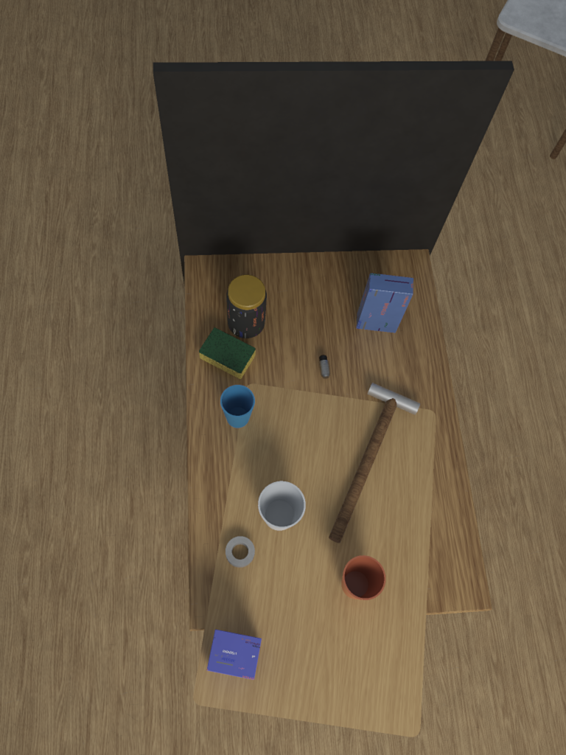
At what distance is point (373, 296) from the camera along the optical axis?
1405 millimetres

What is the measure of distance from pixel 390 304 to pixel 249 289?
0.29 metres

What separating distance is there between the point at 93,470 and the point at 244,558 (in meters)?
0.98

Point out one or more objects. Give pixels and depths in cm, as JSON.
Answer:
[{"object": "cup", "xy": [281, 505], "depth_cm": 136.9}, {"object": "box", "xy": [234, 654], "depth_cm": 114.5}]

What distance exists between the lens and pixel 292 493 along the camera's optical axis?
132.3 cm

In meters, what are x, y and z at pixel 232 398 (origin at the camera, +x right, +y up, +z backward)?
(-0.103, -0.043, -1.407)

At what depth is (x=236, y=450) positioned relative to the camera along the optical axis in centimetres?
141.3

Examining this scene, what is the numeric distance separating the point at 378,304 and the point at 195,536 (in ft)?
1.96

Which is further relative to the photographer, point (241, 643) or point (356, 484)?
point (356, 484)

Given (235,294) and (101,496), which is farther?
(101,496)

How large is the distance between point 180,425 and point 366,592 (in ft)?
3.50

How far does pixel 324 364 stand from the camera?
1478 millimetres

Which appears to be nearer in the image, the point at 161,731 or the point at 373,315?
the point at 373,315

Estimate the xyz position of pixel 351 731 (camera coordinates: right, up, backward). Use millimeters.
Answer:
(190, -976, -1899)

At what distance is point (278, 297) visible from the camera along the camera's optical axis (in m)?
1.56

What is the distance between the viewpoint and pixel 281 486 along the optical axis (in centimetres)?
131.2

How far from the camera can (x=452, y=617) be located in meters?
2.03

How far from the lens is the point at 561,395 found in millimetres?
2337
